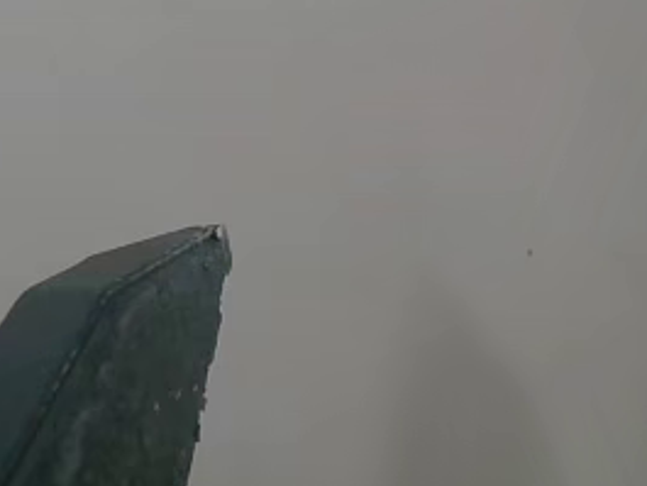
Tell me the distance from the camera to point x=518, y=47. Give it in centimetres. 16.7 cm.
Could you estimate how far point x=504, y=391 is from the camera, in centimetres? 13.4 cm.
Range to point x=550, y=181, in centimetres? 15.0 cm.
does point x=567, y=460 exceed 7.6 cm in distance from the camera
True or false? True.
Point x=384, y=76 and point x=518, y=47: distance, in centimetres? 2.5 cm.
How far apart, point to point, are point x=504, y=391 and point x=74, y=379, in centimetres? 7.8 cm.
